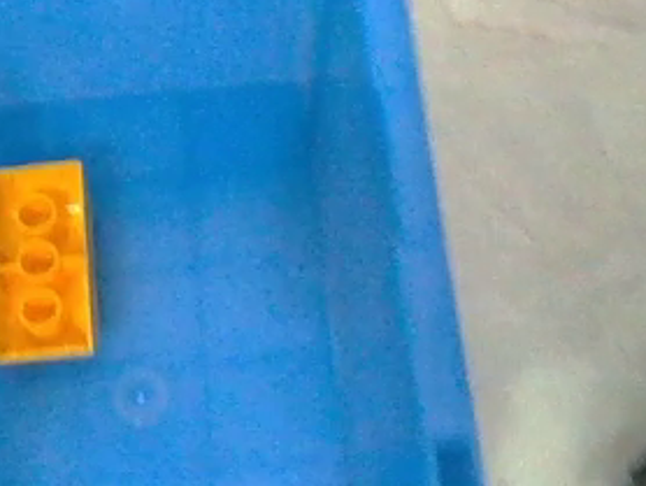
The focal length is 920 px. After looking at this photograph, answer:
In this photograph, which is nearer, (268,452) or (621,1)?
(268,452)

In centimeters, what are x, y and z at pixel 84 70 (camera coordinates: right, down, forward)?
(-8.1, -5.8, 31.1)

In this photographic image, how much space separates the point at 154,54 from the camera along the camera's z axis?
0.309m

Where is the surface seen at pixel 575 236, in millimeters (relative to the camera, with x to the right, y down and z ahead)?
(83, -1, 321)

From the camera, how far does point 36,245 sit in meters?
0.279

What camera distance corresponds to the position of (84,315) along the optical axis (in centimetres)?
27.0

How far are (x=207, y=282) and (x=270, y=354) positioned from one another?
0.032 m

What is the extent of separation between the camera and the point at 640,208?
32.7 centimetres

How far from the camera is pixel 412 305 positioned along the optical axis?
0.188 meters

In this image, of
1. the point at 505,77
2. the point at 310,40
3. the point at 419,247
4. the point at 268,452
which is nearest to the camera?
the point at 419,247

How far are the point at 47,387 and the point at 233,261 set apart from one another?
0.242 feet

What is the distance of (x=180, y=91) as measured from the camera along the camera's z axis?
0.328 metres

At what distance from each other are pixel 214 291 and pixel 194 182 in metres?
0.040

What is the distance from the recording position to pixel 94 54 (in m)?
0.304

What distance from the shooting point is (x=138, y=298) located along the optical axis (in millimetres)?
298

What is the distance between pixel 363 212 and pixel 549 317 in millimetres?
105

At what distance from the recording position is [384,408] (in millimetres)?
217

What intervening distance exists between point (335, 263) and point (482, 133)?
0.272 ft

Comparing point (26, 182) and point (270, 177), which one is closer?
point (26, 182)

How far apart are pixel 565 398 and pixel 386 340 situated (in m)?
0.113

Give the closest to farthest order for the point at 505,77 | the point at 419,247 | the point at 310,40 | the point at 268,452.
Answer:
the point at 419,247
the point at 268,452
the point at 310,40
the point at 505,77

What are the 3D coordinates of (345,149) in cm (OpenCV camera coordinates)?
(0.5, -2.5, 25.6)
